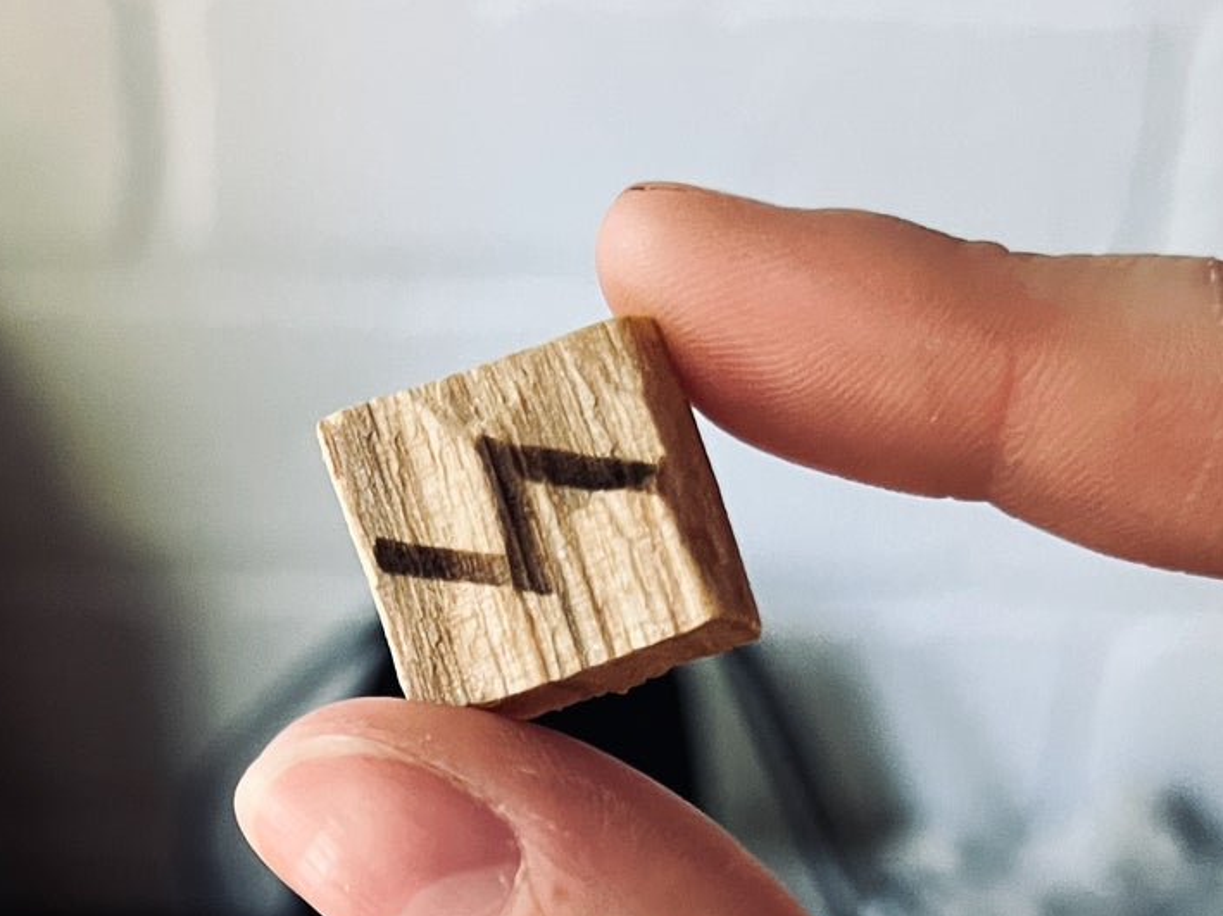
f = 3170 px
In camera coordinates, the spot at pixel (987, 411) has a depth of 18 cm.
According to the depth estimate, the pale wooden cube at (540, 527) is 16 cm from the camera.
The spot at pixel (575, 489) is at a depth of 16 cm.
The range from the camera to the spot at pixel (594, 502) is 16 cm.
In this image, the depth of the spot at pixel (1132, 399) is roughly 18 cm.
